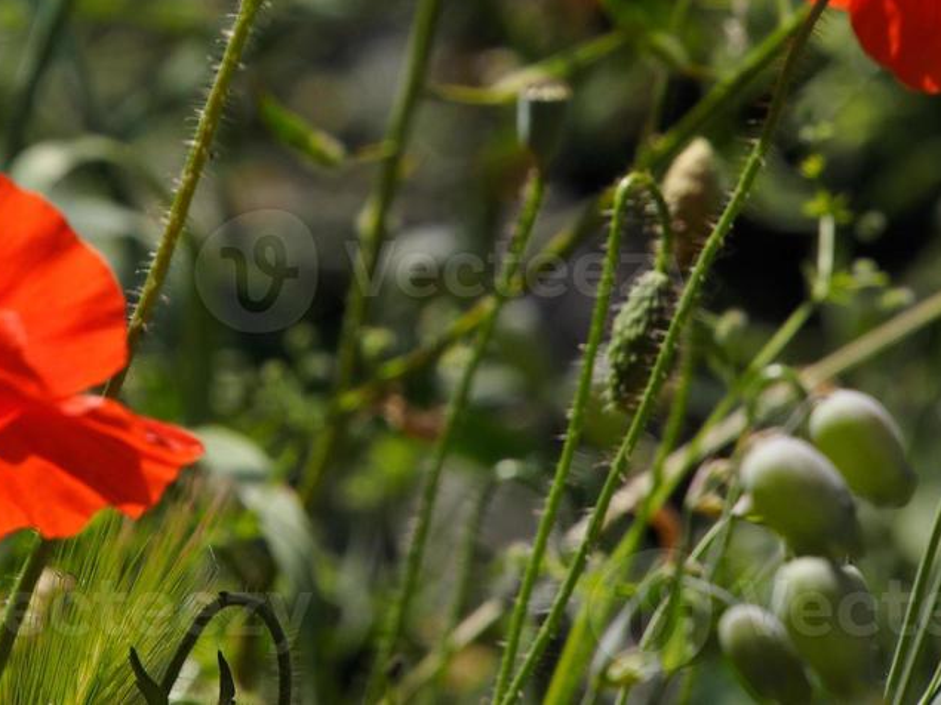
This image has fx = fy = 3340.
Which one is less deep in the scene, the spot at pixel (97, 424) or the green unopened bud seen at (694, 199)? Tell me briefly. The spot at pixel (97, 424) is nearer.
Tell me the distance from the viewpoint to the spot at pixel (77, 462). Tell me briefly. The camera is 335mm from the spot at pixel (77, 462).
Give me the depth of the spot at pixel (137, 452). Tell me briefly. The depth is 332mm.
